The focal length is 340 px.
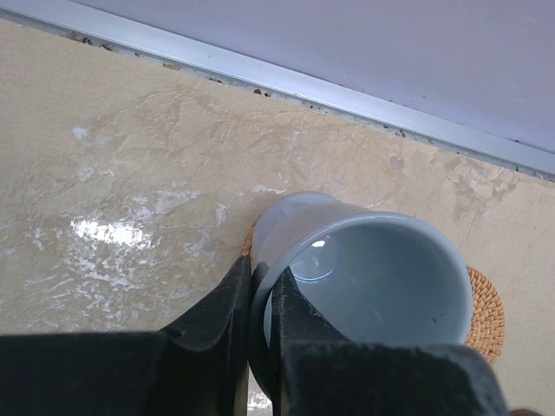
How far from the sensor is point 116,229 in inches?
8.92

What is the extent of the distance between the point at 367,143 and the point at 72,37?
22.9cm

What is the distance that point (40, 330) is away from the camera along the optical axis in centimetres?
21.1

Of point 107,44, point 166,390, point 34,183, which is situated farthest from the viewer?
point 107,44

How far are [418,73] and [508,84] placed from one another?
0.228 feet

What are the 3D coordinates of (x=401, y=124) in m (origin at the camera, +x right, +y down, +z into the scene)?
(0.102, -0.075, 0.292)

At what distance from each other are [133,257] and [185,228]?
3.9 cm

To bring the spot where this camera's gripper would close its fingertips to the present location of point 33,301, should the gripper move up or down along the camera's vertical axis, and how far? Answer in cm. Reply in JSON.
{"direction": "down", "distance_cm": 3.3}

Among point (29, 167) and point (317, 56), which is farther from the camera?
point (317, 56)

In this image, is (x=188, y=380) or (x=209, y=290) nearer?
(x=188, y=380)

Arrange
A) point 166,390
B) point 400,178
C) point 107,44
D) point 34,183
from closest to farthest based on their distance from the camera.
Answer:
point 166,390 < point 34,183 < point 107,44 < point 400,178

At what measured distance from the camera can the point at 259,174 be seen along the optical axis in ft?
0.831

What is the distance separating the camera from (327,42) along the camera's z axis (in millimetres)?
246

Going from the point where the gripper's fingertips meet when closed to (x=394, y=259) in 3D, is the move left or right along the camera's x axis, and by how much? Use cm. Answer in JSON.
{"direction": "right", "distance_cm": 6.0}

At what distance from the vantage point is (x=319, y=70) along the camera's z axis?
0.275m

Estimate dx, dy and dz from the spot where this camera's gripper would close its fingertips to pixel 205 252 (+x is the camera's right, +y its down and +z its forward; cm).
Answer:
(-4.7, 0.5, 9.1)

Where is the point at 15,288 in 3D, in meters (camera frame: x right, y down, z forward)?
(-0.168, 0.049, 0.210)

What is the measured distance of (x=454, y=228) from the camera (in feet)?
0.955

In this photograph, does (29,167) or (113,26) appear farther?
(113,26)

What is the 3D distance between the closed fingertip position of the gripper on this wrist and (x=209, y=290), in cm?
10.5

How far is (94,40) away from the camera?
235 millimetres

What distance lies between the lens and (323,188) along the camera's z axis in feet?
0.868

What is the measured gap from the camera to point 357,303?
17.3cm

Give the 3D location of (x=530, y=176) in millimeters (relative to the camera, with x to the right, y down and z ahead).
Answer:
(234, -33, 317)

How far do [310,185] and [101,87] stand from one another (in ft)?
0.539

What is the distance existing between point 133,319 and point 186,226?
0.070m

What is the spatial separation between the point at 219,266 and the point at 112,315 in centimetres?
7.7
